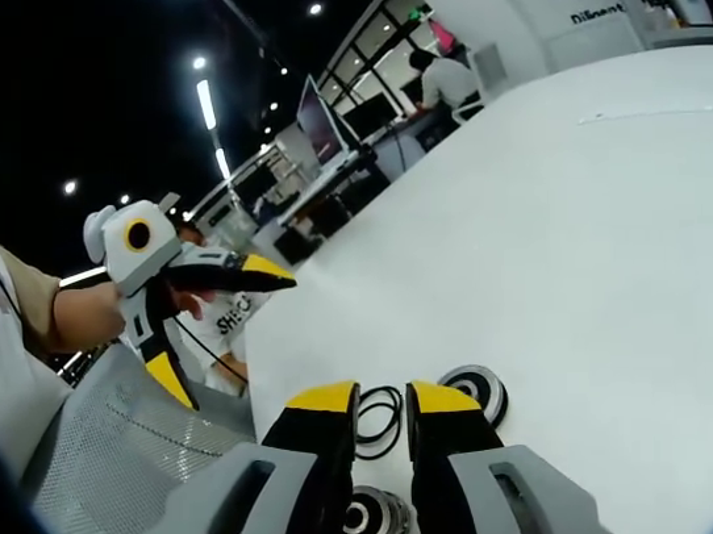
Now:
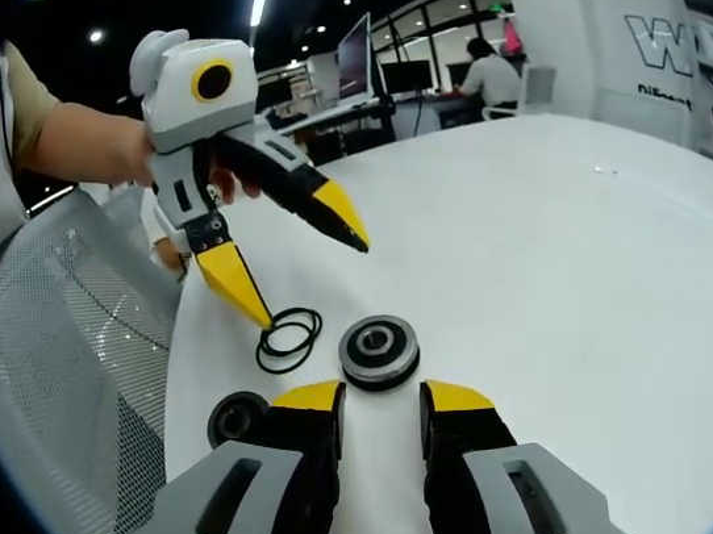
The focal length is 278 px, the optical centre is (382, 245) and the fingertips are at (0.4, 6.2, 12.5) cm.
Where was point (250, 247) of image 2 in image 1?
[286, 338]
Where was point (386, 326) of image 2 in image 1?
[467, 379]
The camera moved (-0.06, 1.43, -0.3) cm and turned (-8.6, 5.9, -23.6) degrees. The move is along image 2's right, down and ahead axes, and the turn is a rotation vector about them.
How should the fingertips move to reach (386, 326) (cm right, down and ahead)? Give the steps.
Match in image 1: (467, 379)
Lens distortion: too large to triangulate
Estimated depth ≈ 14.7 cm
Right of the camera = (x − centre x) × depth / focal length = (386 − 382) × 14.7 / 278 = 0.2 cm
Down from the camera = (y − centre y) × depth / focal length = (326 − 245) × 14.7 / 278 = 4.3 cm
Offset = (right, down, depth) − fingertips = (0.2, 4.3, 14.7) − (0.4, 6.2, 12.5) = (-0.2, -1.9, 2.2) cm
Between the fingers? no
